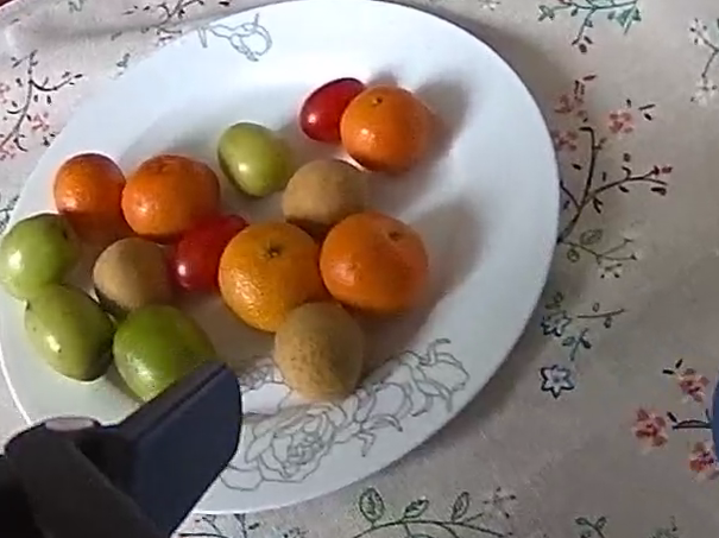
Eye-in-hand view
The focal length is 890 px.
Would a person facing the camera need to reach to their right to get the plate at <484, 198>?
Answer:
no
If the centre marker had to be moved to sit on the cherry tomato at <193, 263>, should the marker go right or left?
Answer:
left
